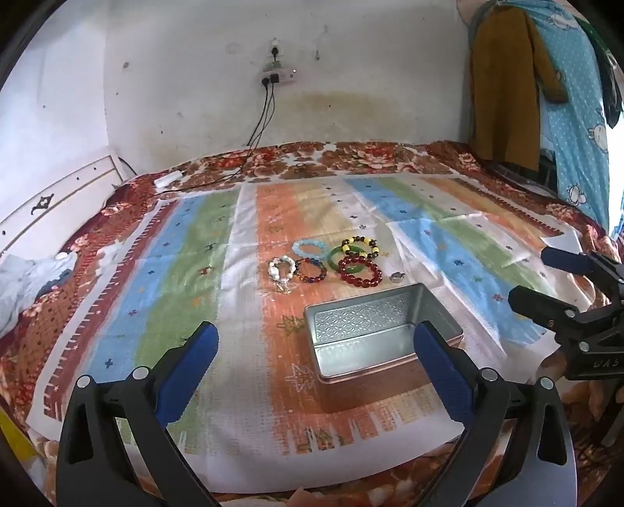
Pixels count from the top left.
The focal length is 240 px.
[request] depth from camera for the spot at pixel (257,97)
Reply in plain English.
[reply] Looks like 930 millimeters.
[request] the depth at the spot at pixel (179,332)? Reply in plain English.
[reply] Roughly 283 millimeters.
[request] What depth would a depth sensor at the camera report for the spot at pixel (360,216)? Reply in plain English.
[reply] Close to 578 millimeters.
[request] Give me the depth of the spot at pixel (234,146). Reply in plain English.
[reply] It's about 1050 millimeters away.
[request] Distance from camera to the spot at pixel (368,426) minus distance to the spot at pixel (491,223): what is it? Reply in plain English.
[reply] Looks like -363 millimeters.
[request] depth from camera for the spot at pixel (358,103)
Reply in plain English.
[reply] 1028 millimeters.
